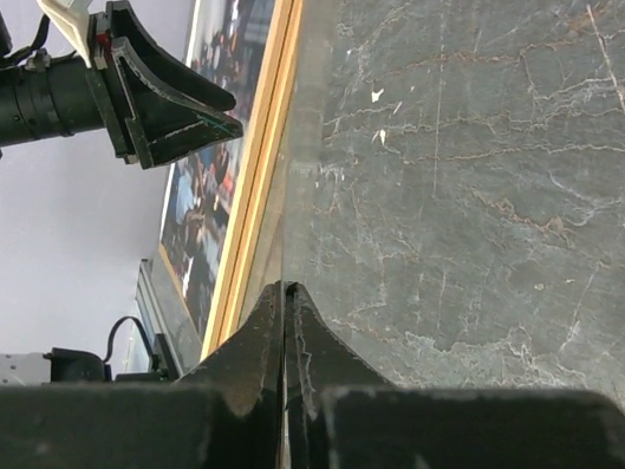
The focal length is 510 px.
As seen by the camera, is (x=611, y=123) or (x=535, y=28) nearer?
(x=611, y=123)

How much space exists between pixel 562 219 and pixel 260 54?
0.314 meters

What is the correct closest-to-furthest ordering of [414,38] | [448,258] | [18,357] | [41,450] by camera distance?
[41,450], [448,258], [414,38], [18,357]

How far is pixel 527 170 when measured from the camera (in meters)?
0.194

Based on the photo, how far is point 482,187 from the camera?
0.213m

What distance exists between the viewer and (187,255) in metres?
0.585

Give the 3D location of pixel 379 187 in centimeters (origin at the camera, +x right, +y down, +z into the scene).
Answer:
(3.6, -2.5, 27.5)

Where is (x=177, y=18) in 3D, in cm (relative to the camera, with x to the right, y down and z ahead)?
(-20.0, -32.0, 74.7)

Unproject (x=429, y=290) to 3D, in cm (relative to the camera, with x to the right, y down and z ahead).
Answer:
(5.3, 2.6, 23.7)

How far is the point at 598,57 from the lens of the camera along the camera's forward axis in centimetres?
17.3

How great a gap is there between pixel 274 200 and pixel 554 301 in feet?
0.811

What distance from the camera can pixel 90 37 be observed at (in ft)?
1.090

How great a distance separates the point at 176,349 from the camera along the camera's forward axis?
0.614 metres

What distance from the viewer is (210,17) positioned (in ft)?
1.866

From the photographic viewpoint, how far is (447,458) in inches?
1.22

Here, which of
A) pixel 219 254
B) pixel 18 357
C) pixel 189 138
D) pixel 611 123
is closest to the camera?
pixel 611 123

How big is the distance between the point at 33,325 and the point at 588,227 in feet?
2.905

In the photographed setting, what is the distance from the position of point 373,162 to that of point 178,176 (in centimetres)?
42.4

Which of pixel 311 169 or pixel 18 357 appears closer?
pixel 311 169

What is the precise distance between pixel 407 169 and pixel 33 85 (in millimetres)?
271

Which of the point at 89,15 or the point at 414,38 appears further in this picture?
the point at 89,15

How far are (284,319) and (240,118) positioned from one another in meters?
0.372

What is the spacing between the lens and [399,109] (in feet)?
0.869
